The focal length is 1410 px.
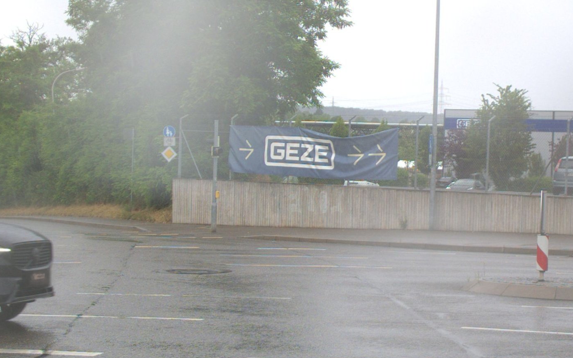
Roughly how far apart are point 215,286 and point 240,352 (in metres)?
7.74

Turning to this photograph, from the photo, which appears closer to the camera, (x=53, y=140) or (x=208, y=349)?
(x=208, y=349)

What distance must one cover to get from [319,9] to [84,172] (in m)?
23.8

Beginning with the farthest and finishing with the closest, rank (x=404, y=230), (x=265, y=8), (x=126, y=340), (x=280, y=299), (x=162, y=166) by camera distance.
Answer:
(x=162, y=166)
(x=265, y=8)
(x=404, y=230)
(x=280, y=299)
(x=126, y=340)

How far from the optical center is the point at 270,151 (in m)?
44.5

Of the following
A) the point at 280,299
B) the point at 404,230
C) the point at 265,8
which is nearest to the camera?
the point at 280,299

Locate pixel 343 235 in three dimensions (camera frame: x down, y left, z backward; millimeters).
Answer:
(1452, -1466, -36461)

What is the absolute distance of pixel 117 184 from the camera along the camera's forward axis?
205 ft

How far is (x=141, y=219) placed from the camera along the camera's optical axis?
51343 millimetres

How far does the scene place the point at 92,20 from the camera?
67.7 meters

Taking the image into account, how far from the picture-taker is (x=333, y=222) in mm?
42548

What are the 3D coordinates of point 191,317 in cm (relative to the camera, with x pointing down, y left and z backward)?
(153, 106, -1565)

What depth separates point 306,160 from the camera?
43457mm

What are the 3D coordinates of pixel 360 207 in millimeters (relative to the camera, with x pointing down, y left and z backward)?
(842, -2187, -41775)

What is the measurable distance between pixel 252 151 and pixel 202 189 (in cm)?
257

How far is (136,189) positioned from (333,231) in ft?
74.2

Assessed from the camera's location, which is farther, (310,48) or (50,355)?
(310,48)

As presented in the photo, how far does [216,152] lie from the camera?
162 feet

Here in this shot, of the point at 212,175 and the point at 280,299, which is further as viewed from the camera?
the point at 212,175

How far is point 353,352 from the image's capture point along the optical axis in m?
12.4

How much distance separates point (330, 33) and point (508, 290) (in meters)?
33.2

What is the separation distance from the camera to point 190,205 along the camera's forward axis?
47.0 m

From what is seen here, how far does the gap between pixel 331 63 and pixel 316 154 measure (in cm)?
651
